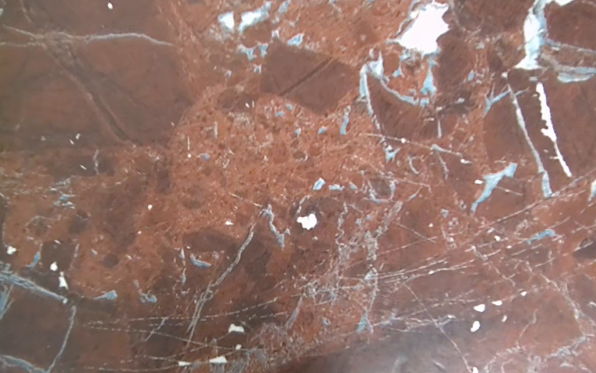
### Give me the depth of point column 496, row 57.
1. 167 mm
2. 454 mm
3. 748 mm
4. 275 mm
1

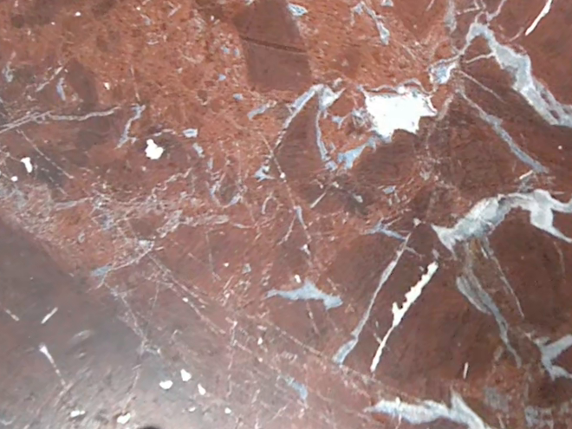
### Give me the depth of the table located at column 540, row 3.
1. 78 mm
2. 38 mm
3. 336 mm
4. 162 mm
4

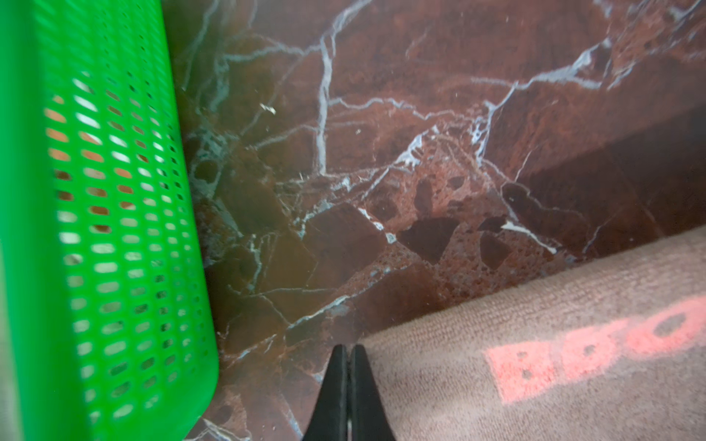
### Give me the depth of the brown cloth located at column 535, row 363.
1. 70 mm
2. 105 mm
2

